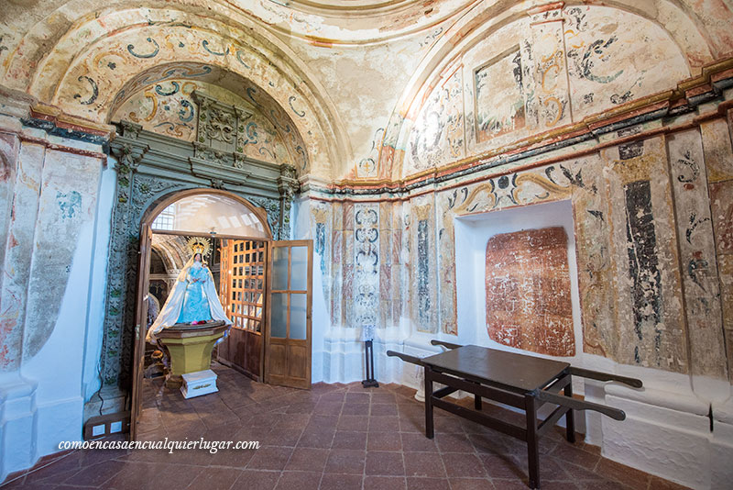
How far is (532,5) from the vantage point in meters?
3.92

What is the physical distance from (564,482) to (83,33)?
6.75 meters

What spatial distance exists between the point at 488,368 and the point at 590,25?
414 centimetres

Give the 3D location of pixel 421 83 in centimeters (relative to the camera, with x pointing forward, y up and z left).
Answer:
(518, 281, -95)

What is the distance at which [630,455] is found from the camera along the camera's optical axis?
2.79 metres

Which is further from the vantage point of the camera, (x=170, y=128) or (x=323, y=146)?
(x=323, y=146)

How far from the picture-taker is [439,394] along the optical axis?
3428mm

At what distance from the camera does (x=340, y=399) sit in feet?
14.5

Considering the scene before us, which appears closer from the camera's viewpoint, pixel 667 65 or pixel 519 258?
pixel 667 65

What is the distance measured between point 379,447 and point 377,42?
5756mm

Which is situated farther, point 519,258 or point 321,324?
point 321,324

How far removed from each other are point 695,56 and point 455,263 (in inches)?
128

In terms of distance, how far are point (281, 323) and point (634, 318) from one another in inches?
185

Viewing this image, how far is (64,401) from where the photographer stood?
3115mm

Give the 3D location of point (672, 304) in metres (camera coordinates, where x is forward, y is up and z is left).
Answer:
(2.80, -0.56, -2.87)

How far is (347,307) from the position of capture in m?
5.33

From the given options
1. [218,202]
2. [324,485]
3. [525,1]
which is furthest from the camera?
[218,202]

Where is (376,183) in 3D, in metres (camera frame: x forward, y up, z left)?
(5.49, 1.12, -0.18)

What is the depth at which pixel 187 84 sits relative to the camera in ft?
15.4

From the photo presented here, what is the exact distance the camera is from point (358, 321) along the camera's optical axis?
5301mm

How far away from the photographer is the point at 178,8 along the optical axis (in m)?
3.99

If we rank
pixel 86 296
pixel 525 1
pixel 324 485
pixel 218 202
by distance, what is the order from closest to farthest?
pixel 324 485 < pixel 86 296 < pixel 525 1 < pixel 218 202

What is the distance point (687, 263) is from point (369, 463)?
354cm
